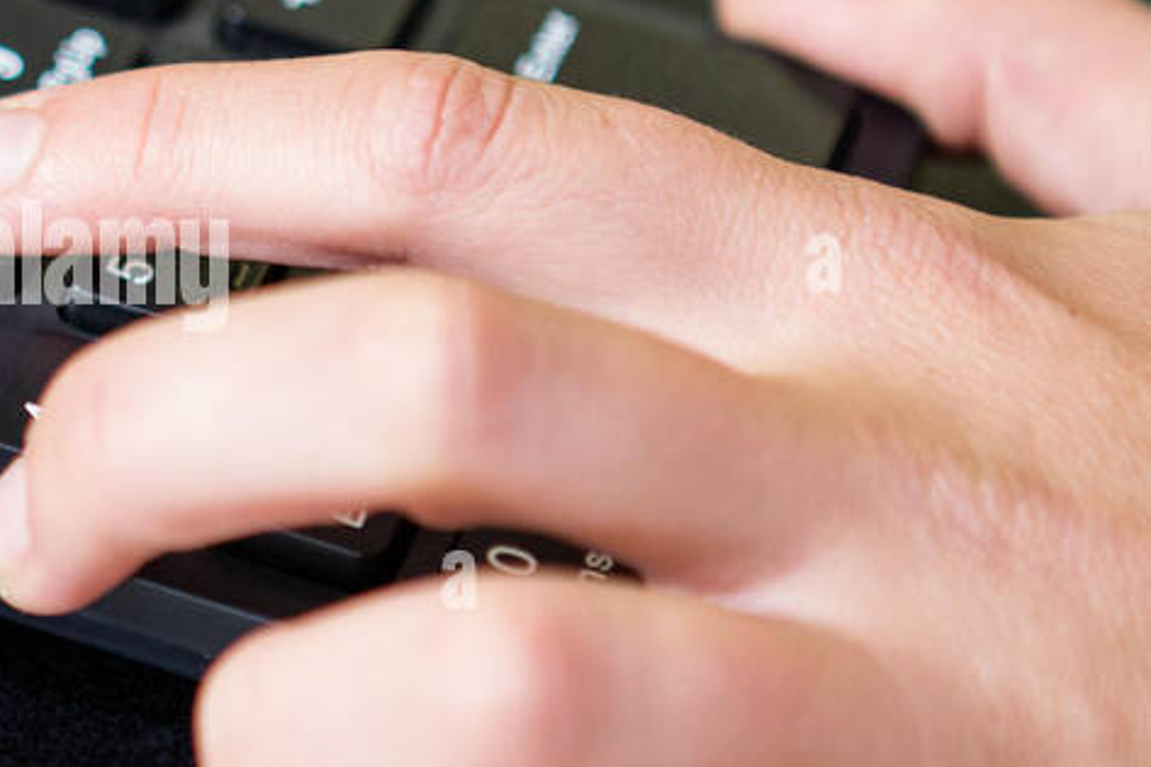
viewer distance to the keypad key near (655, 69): 0.422 m
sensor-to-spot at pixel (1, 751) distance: 0.383 m
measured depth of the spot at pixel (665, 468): 0.361 m
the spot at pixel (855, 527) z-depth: 0.367 m
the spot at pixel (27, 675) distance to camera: 0.391 m
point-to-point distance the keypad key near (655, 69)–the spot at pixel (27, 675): 0.078 m
